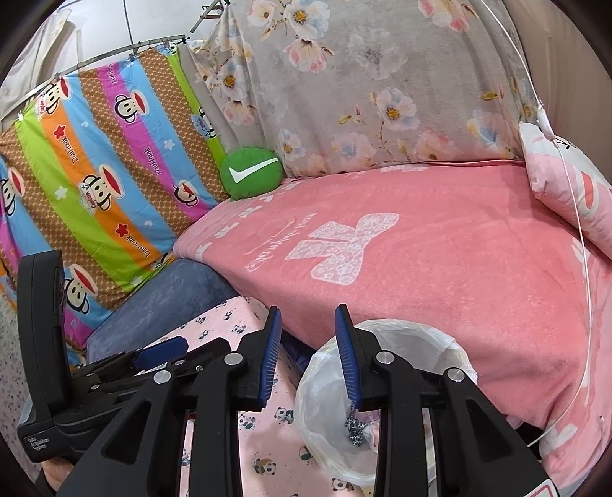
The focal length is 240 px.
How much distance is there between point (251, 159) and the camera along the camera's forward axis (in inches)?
47.39

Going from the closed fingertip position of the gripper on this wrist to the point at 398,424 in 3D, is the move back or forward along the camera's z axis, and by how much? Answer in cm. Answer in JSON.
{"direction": "back", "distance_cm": 7.9}

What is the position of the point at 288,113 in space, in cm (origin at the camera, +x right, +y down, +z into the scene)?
(-8.7, -65.8, 94.2)

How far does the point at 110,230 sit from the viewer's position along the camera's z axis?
777 mm

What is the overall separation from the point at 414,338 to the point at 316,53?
977 millimetres

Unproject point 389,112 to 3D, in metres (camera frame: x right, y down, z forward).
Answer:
(0.295, -0.526, 0.706)

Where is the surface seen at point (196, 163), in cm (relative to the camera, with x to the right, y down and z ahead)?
(-58.8, -49.9, 109.2)

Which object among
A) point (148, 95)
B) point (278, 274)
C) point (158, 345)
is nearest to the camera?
point (158, 345)

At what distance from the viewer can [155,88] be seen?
793 millimetres

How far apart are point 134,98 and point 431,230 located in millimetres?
1369

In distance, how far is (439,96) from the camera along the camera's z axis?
55.4cm

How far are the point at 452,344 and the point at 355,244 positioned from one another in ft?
1.045

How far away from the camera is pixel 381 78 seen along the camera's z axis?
24.49 inches

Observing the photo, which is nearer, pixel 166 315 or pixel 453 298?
pixel 453 298

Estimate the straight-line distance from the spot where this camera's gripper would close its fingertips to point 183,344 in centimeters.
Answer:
14.2

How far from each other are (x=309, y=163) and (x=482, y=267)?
974 millimetres

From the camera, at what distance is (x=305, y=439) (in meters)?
0.241

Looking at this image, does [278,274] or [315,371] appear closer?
[315,371]

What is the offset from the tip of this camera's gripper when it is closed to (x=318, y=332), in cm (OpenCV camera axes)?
(2.4, 13.4, 39.1)

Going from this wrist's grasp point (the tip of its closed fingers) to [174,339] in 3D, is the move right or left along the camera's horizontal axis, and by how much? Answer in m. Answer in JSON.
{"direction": "left", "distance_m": 0.125}

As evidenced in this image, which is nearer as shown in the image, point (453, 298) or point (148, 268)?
point (453, 298)

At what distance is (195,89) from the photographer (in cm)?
94.9

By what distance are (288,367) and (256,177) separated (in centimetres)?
102.1

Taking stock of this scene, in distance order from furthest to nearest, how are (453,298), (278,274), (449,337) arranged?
(278,274), (453,298), (449,337)

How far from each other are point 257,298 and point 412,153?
0.757m

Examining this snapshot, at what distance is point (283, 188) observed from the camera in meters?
1.192

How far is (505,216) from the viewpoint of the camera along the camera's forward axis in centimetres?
38.8
